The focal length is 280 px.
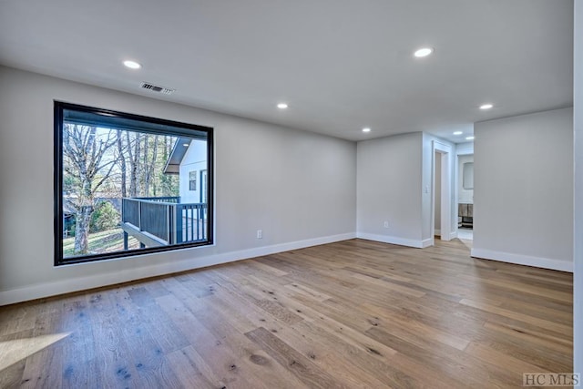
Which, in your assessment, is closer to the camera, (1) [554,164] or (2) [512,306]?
(2) [512,306]

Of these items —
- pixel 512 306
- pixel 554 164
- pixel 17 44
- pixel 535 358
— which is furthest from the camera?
pixel 554 164

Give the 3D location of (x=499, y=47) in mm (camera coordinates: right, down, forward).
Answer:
(1666, -1174, 2213)

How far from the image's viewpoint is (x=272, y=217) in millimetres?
4715

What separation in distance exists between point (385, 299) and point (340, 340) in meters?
0.94

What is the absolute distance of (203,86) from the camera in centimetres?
306

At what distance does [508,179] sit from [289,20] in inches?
163

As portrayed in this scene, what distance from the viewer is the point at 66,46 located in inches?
88.7

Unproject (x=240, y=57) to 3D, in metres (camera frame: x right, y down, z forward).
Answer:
(-0.44, -1.20, 2.42)

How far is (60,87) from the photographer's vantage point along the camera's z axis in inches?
113

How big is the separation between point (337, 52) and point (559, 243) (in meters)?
4.05

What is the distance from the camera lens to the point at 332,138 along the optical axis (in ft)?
18.9

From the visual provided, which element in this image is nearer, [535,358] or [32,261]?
[535,358]

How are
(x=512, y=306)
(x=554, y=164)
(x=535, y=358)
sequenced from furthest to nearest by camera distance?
(x=554, y=164) > (x=512, y=306) > (x=535, y=358)

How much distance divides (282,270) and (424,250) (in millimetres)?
2808

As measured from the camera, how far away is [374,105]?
145 inches

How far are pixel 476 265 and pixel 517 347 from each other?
2.35m

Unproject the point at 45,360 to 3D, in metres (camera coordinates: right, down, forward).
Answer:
(-1.61, 1.09, 1.81)

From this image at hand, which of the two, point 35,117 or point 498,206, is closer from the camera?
point 35,117

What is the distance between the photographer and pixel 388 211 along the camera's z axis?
566 centimetres

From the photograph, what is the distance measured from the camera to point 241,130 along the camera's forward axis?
429 centimetres

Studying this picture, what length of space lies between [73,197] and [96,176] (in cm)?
32

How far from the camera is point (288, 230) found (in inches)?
195
